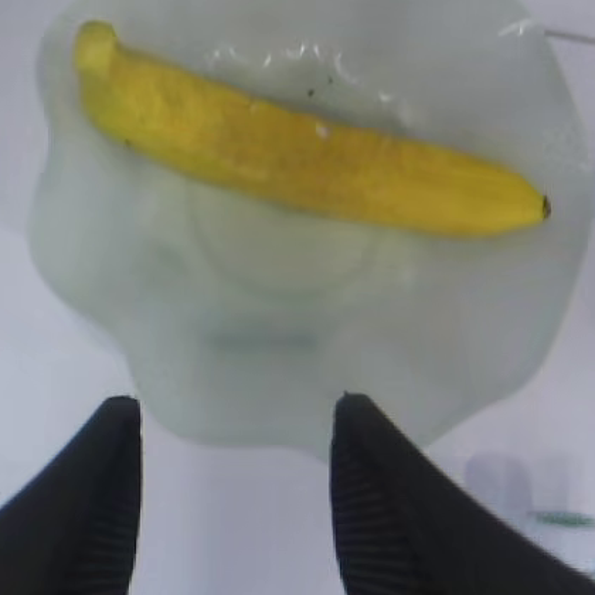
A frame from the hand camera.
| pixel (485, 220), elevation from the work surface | 0.027 m |
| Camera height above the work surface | 0.285 m |
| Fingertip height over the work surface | 0.168 m |
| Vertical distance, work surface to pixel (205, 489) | 0.000 m |
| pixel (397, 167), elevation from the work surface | 0.022 m |
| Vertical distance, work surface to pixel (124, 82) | 0.025 m |
